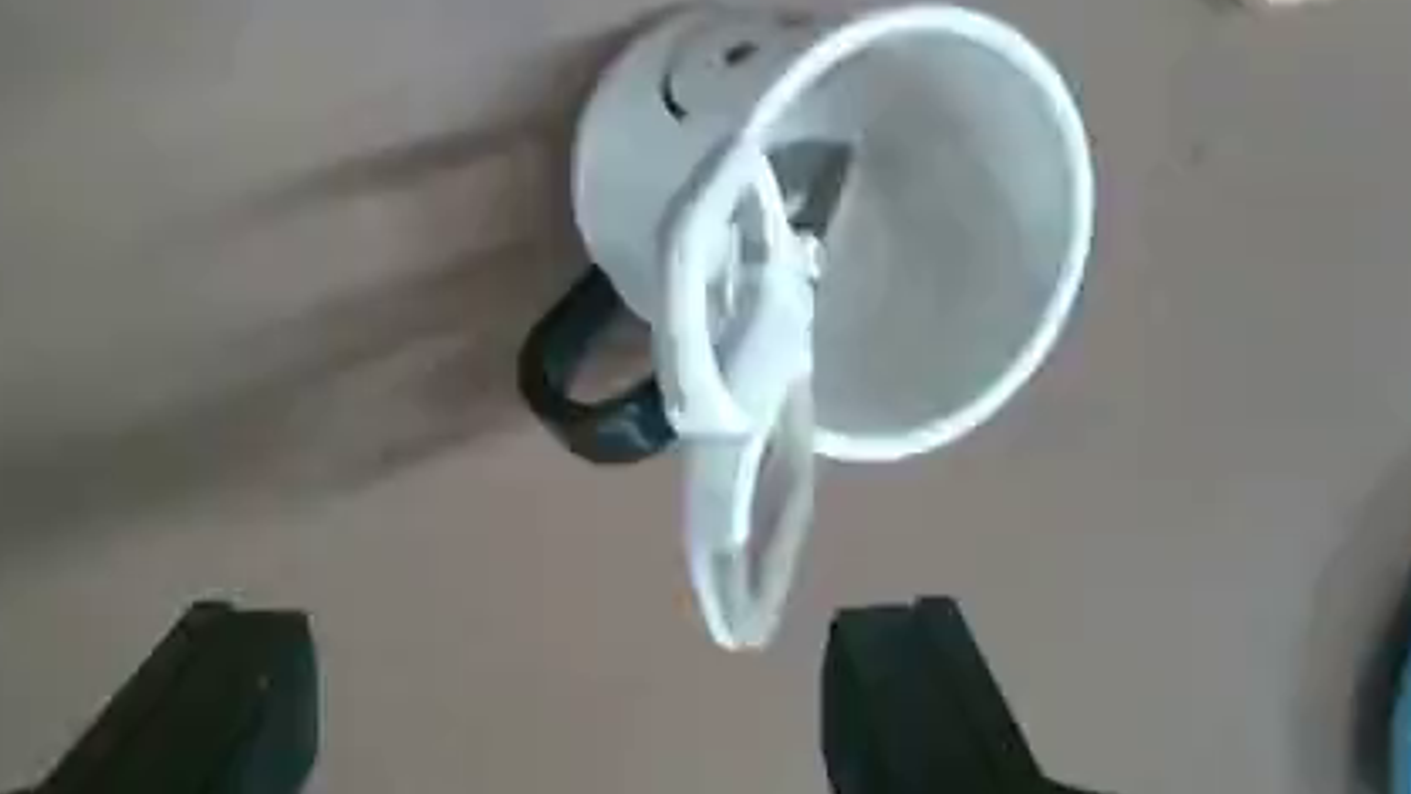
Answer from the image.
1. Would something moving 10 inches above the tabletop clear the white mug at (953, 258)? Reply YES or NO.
YES
